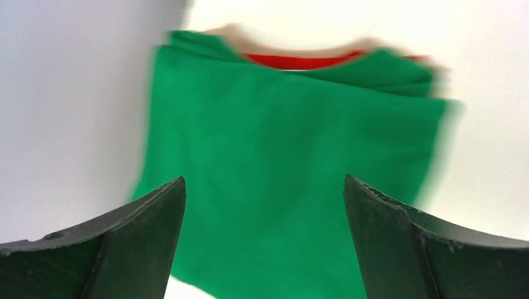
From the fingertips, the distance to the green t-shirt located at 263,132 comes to 10 cm.
